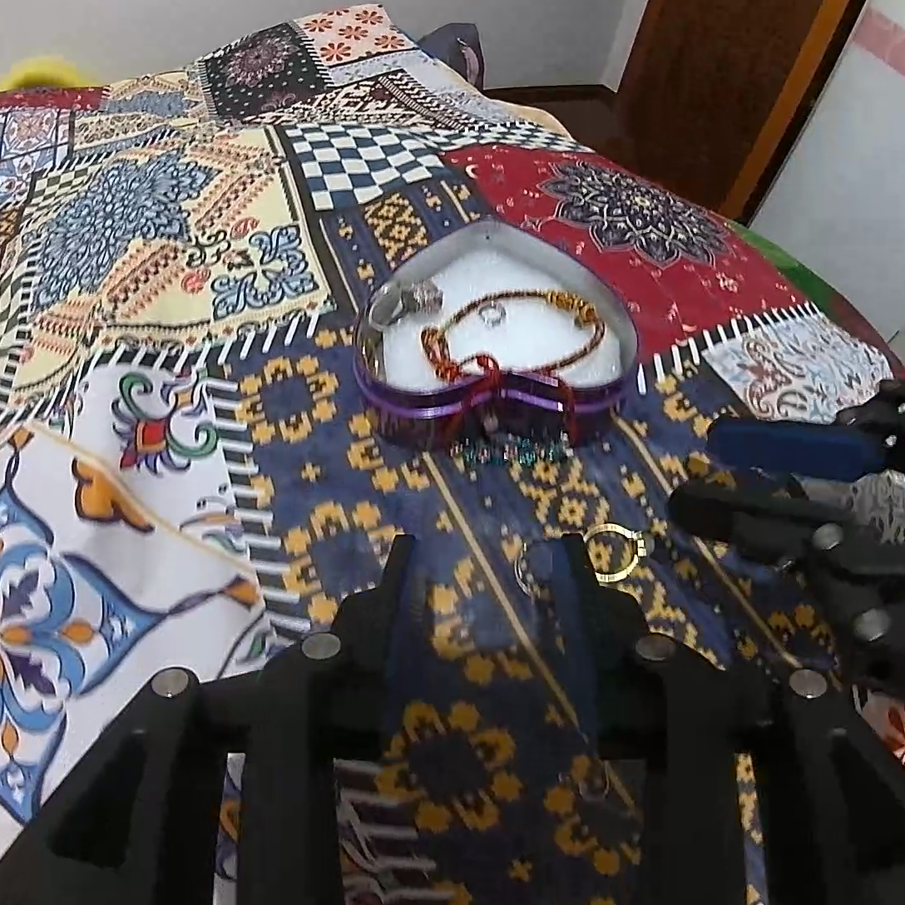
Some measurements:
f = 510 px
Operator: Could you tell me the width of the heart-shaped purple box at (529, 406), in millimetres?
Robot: To fit around the heart-shaped purple box at (529, 406), the fingers should spread 100 millimetres.
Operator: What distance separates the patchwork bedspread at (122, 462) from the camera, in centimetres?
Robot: The camera is separated from the patchwork bedspread at (122, 462) by 14.4 centimetres.
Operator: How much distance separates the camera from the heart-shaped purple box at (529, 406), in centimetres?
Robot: The estimated depth of the heart-shaped purple box at (529, 406) from the camera is 16.8 centimetres.
